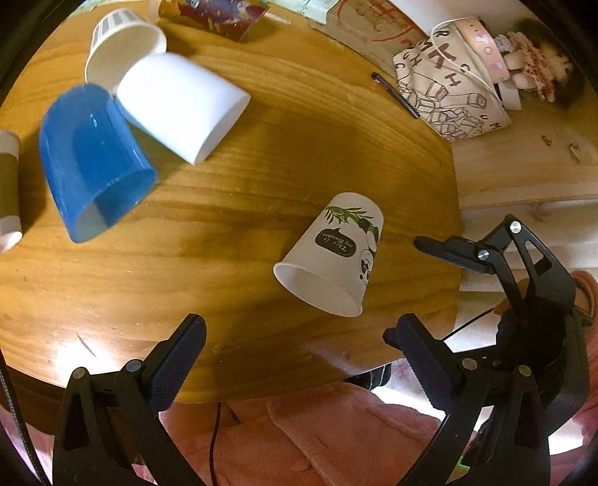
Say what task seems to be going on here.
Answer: The grippers seem to be about to pick up or rearrange cups lying on the table, though the exact goal isn't clear.
does the camera sit more than 10 inches from the plain white cup near (179,104)
Reply YES or NO.
Answer: NO.
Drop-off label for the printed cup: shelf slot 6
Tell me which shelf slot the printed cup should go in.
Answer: The printed cup should go in shelf slot 6.
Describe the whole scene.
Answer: A wide-angle view looks down on a wooden table where several cups lie on their sides, including a blue one and a white one printed with green leaves. Black gripper jaws reach in from the bottom and right, and a person in pink clothing is partly visible at the lower edge. A printed bag, a pen and a doll are near the top right.
How far is the wooden table near (243,232) from the printed pouch near (444,93)? I need it in inches.
Answer: That's roughly 14.4 inches.
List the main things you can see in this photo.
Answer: There are several paper cups, a blue cup, a pen, a printed bag, a doll and black gripper jaws around a wooden table.
